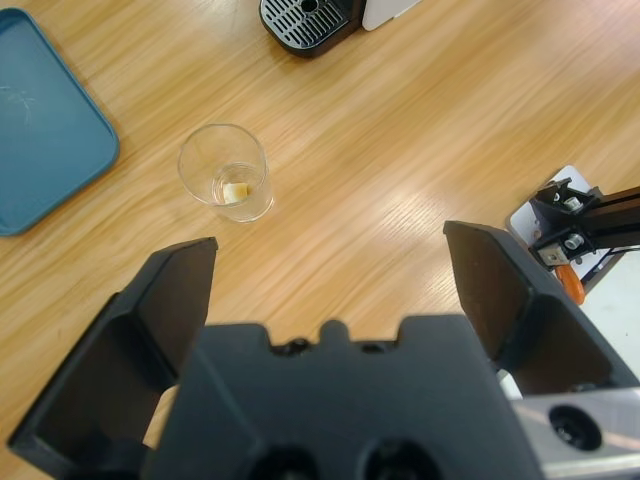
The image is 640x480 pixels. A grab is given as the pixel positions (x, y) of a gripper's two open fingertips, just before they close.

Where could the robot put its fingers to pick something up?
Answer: [[223, 224], [276, 177]]

